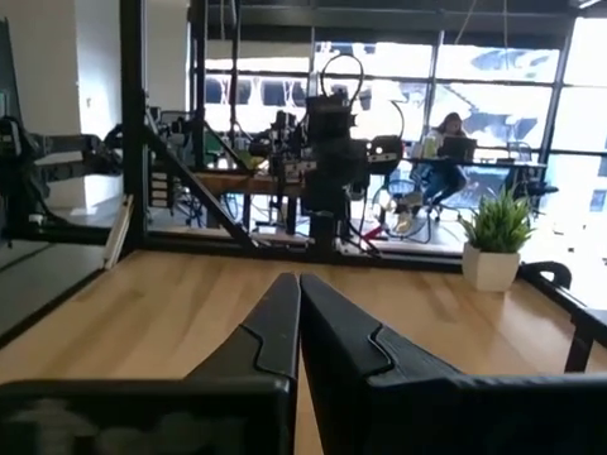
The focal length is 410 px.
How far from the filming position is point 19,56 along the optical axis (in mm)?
3310

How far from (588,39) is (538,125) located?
914 millimetres

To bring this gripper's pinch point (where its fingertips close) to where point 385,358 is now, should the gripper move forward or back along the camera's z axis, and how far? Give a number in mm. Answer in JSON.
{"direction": "back", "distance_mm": 45}

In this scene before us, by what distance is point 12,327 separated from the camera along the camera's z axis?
18.23 inches

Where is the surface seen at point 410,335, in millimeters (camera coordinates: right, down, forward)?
(134, 137, 535)

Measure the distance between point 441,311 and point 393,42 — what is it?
442.8 cm

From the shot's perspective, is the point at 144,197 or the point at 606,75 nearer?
the point at 144,197

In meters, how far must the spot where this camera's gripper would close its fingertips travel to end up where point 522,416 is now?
0.075

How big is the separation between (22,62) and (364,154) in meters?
3.932

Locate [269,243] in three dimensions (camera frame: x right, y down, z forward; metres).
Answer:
(-0.066, 0.030, 0.788)

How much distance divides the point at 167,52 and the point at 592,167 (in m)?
4.586

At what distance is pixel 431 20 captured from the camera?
437.5 cm

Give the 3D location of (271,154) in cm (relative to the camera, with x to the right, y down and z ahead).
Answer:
(-14.0, -30.8, 174.4)

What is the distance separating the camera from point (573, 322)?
0.607m

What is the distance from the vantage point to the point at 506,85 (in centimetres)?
446.3

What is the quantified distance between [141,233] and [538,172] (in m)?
4.730

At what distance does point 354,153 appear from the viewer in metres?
0.599

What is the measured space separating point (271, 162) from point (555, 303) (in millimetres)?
1281

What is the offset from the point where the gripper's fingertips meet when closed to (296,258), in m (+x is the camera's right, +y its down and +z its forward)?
(-0.016, 0.040, 0.667)

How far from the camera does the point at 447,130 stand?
4352 millimetres

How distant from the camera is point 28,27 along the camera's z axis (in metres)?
3.284

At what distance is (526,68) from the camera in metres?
4.421

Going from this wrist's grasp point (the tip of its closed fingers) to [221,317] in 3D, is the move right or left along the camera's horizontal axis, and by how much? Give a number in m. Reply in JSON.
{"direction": "left", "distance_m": 0.109}

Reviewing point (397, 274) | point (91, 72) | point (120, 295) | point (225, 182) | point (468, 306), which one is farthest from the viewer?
point (91, 72)

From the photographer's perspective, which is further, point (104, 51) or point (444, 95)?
point (444, 95)

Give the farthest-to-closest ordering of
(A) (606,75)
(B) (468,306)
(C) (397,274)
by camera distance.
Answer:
(A) (606,75) > (C) (397,274) > (B) (468,306)

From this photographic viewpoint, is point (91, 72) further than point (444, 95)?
No
